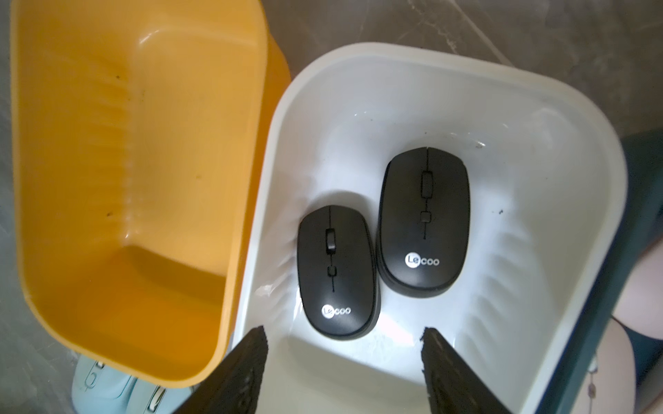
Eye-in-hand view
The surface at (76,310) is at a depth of 0.183 m.
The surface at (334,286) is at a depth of 0.159 m.
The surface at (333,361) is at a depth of 0.203 m.
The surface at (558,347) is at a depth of 0.113 m.
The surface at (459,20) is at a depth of 0.154 m.
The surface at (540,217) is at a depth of 0.133 m.
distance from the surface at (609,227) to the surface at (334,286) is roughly 0.138 m
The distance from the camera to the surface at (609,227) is 0.098 m.
